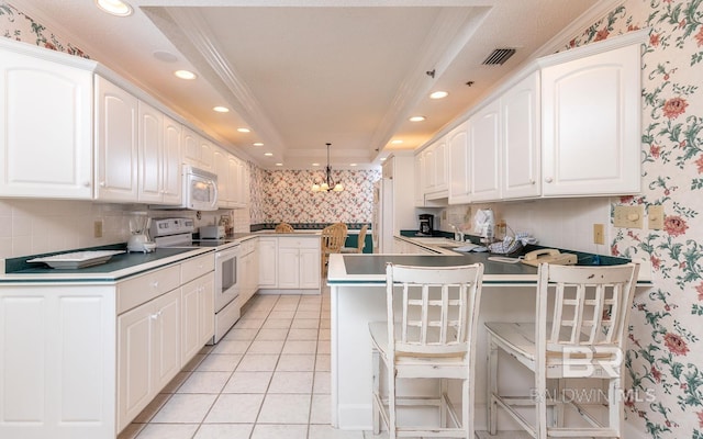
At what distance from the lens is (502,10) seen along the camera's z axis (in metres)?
1.67

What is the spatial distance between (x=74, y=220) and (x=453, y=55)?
2671 millimetres

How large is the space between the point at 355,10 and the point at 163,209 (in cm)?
245

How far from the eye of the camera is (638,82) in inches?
61.9

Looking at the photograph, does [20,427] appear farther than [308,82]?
No

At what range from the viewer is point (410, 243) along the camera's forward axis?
3.89 m

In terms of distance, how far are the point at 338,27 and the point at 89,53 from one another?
5.41 ft

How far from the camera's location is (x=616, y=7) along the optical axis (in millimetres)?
1690

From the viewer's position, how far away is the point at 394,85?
10.9 ft

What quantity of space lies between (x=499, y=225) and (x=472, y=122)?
96 cm

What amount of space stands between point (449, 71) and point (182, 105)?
8.10 feet

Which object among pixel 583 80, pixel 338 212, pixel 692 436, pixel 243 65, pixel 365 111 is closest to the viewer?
pixel 692 436

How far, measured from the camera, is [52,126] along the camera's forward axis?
169 centimetres

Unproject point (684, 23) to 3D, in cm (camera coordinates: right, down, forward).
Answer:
(141, -83, 139)

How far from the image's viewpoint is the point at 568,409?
1812 millimetres

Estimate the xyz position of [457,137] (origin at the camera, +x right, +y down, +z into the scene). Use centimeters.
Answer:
(98, -76, 303)

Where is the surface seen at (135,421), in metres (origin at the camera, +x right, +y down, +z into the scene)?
(-1.24, 1.16, 1.88)

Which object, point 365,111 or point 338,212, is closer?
point 365,111

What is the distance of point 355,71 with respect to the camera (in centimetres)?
303

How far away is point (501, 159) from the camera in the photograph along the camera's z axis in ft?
7.41

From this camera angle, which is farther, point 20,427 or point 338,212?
point 338,212

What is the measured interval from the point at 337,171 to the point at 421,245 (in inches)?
179

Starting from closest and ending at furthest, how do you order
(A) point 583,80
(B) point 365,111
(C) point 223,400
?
(A) point 583,80
(C) point 223,400
(B) point 365,111
